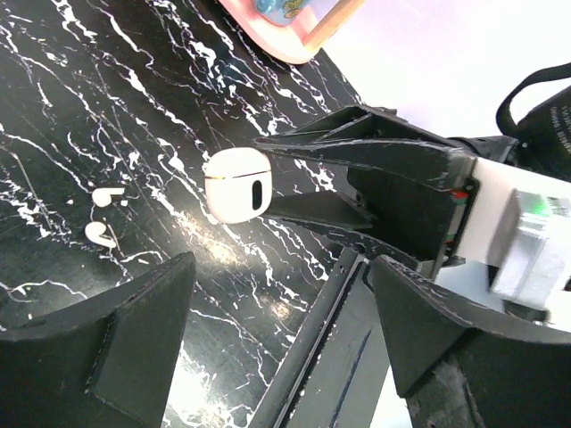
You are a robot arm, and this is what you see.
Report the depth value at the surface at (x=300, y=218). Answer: around 233 mm
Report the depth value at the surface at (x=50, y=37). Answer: around 368 mm
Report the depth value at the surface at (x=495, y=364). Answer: around 62 mm
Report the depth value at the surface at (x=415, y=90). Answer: around 711 mm
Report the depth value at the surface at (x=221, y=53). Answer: around 509 mm
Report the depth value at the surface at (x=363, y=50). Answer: around 695 mm
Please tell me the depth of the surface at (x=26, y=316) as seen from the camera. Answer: around 287 mm
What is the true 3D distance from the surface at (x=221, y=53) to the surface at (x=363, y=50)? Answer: around 326 mm
